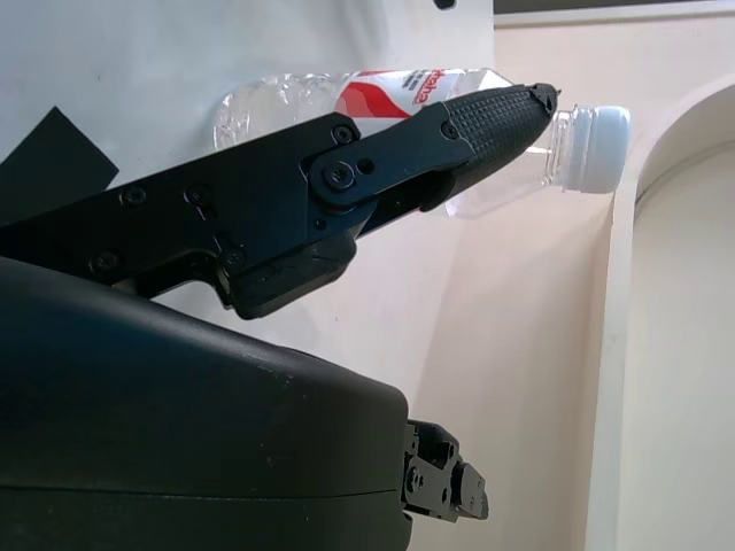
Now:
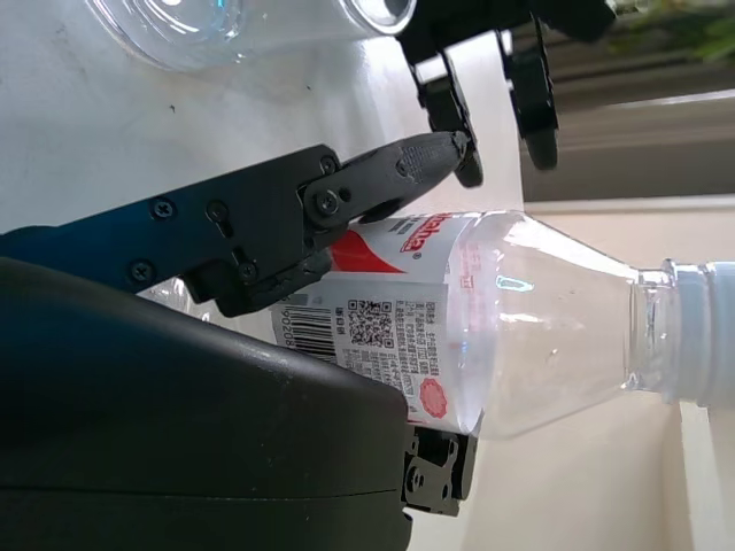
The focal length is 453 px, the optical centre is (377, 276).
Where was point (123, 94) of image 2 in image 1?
out of view
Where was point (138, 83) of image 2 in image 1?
out of view
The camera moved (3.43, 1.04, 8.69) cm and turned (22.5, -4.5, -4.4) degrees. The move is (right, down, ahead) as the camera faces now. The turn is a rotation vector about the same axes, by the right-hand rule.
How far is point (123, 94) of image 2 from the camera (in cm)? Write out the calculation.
Match in image 1: out of view, so can't triangulate
Estimated depth ≈ 14.4 cm
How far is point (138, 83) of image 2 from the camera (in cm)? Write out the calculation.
Match in image 1: out of view, so can't triangulate
Estimated depth ≈ 14.8 cm
